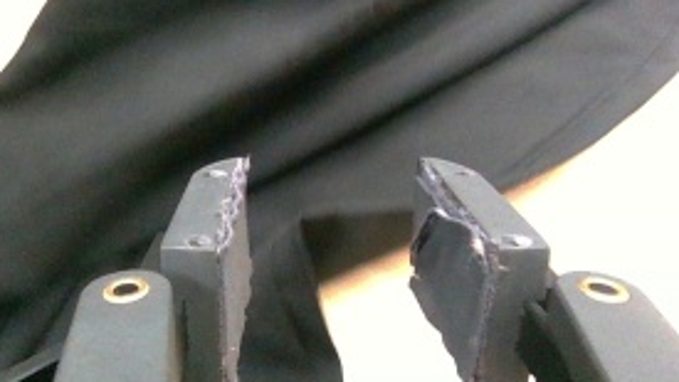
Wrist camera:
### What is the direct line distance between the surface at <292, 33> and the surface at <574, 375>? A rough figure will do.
17cm

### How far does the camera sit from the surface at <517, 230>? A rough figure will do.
8cm

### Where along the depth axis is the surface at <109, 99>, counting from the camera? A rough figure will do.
20cm

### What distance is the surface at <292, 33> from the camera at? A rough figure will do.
21cm

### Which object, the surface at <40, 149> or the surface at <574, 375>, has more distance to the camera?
The surface at <40, 149>

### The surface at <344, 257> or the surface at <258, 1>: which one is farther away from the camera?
The surface at <258, 1>

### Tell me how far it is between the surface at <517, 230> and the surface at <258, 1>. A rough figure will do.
17cm

